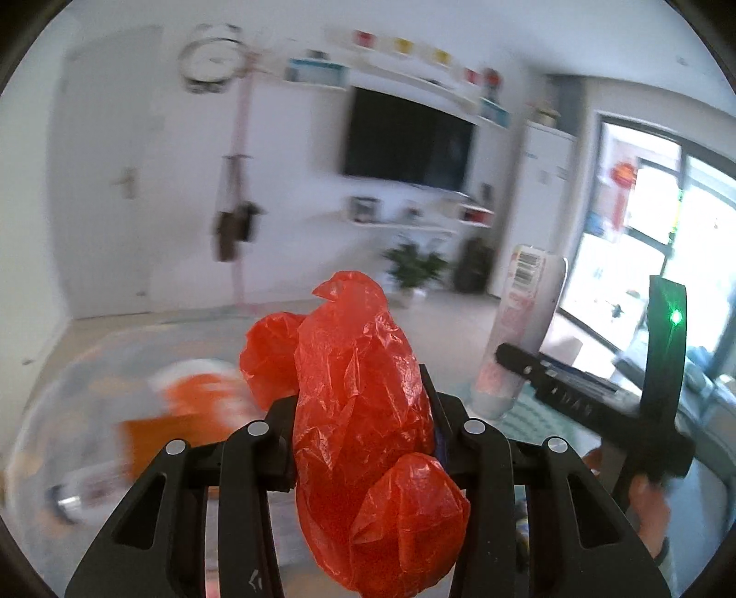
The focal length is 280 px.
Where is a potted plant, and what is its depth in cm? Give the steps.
Position in the image: (412, 268)
Endpoints: (394, 280), (440, 256)
Span in the image = sqrt((440 - 394)^2 + (280 - 256)^2) = 52 px
Actual span ≈ 36.9 cm
Depth = focal length * actual span / span in the image = 280 * 36.9 / 52 = 198.7 cm
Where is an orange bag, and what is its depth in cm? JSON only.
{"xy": [364, 414], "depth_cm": 8.7}
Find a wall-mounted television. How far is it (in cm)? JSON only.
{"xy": [402, 140], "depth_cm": 170.6}
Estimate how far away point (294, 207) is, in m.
1.71
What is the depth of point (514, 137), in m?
2.06
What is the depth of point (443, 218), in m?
2.21
